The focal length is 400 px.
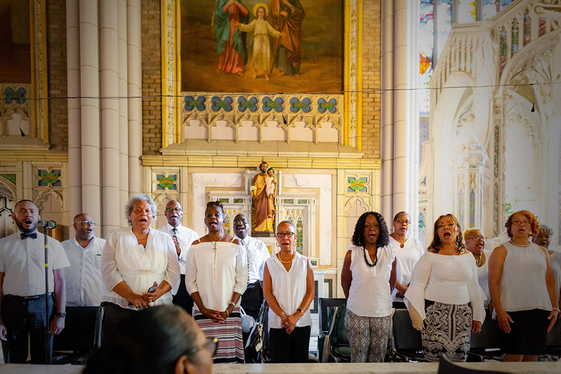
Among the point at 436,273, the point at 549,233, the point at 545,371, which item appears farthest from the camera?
the point at 549,233

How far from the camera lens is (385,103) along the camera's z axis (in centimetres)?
682

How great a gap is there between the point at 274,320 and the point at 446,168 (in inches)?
217

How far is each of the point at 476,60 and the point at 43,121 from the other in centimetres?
757

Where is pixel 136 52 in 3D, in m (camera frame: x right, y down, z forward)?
(-2.41, -2.26, 6.65)

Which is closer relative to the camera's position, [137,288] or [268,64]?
[137,288]

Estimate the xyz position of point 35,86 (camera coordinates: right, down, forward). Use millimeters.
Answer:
(-4055, -1669, 6570)

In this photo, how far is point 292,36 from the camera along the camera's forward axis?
6941 mm

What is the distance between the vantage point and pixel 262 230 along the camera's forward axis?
6488 mm

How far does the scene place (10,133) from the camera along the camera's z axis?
6.59 metres

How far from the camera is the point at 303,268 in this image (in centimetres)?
312

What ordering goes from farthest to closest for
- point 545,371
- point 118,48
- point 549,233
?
point 118,48 → point 549,233 → point 545,371

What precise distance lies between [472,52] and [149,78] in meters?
5.77

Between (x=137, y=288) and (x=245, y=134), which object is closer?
(x=137, y=288)

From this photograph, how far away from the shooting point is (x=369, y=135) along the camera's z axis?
6.93m

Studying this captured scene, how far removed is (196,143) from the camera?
6.81 metres

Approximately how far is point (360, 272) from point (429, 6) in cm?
635

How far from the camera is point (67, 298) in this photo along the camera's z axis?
147 inches

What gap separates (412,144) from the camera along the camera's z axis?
6754 millimetres

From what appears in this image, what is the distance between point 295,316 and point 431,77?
19.9 feet

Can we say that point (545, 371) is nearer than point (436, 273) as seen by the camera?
Yes

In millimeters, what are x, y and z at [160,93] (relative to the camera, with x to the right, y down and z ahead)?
(-2045, -1598, 6754)

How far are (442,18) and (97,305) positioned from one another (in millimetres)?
7269
